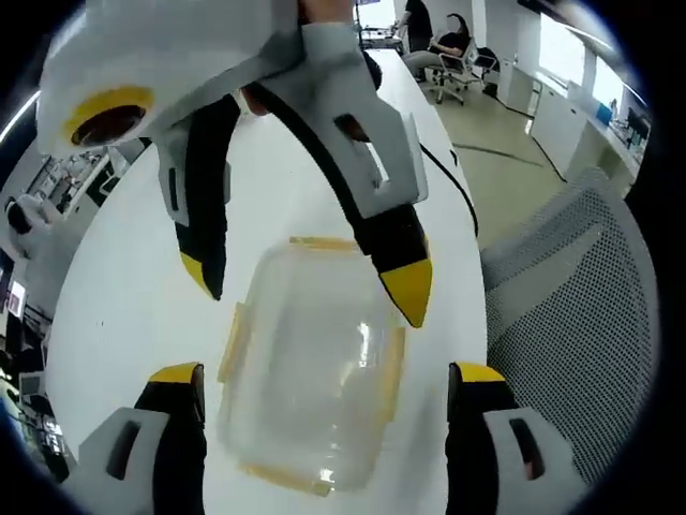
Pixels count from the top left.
depth of the surface at (285, 271) -> 9.9 inches from the camera.
closer one? the surface at (423, 76) / the surface at (442, 309) -> The surface at (442, 309) is nearer.
Is the surface at (329, 269) located more distant from the camera compared to the surface at (324, 104)? Reply YES or NO. -> YES
What is the depth value of the surface at (475, 189)? -> Looks like 54.8 inches.
